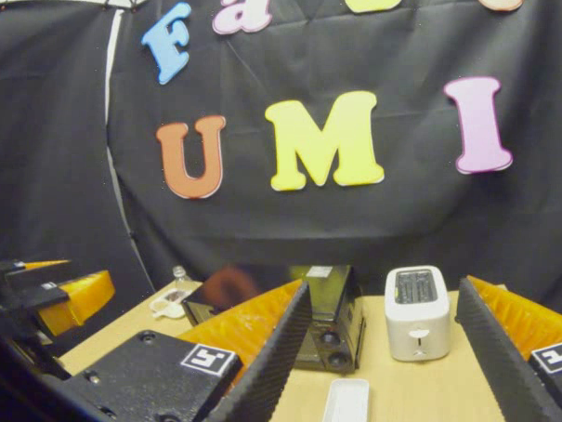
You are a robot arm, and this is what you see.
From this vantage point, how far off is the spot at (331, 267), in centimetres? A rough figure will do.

About 63 cm from the camera.

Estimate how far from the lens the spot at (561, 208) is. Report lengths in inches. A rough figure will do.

22 in from the camera.

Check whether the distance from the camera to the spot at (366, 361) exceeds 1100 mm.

no

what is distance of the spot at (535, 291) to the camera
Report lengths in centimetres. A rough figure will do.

I'd say 66 cm.

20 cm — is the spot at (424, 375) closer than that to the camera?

no

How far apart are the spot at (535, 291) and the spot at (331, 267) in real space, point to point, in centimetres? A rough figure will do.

I get 68 cm.

